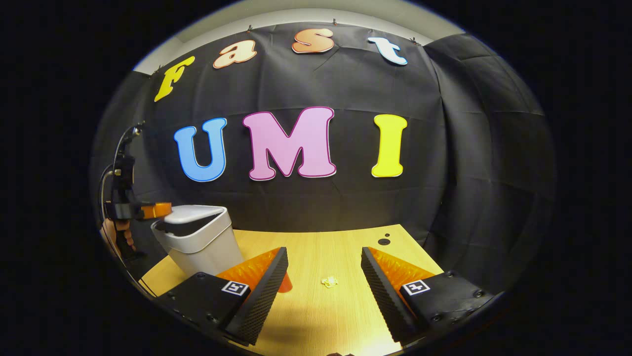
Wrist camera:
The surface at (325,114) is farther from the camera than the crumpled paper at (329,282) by 12.2 cm.
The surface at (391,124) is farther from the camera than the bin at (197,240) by 30.7 cm.
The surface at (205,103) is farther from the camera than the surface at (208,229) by 19.2 cm.
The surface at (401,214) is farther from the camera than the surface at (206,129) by 19.4 cm.
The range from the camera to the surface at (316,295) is 35.1 cm.
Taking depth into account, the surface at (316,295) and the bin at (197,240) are 36.5 cm apart.
